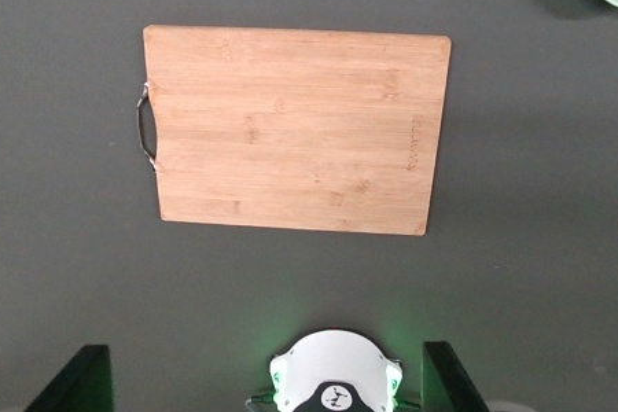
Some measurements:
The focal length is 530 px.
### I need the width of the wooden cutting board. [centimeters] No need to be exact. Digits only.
32

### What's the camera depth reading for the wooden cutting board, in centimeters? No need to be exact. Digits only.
61

